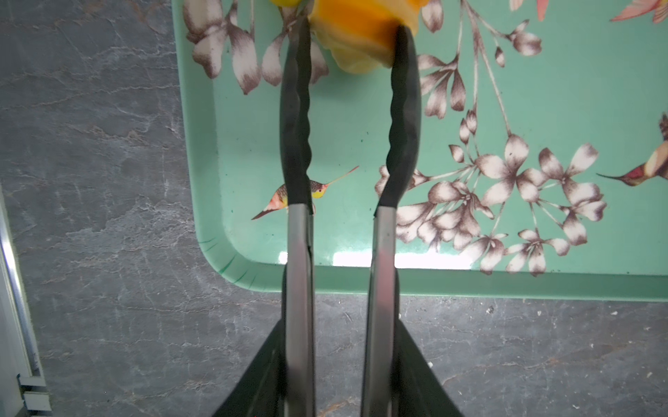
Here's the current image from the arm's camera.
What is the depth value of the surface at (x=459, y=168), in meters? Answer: Approx. 0.168m.
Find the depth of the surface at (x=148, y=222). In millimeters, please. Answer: Approx. 174mm.
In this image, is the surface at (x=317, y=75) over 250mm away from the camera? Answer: No.
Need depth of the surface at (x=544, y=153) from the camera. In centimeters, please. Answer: Approx. 16.8cm.
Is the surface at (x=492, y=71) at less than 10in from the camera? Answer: Yes.
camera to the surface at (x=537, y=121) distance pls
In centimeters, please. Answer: Approx. 16.2cm.
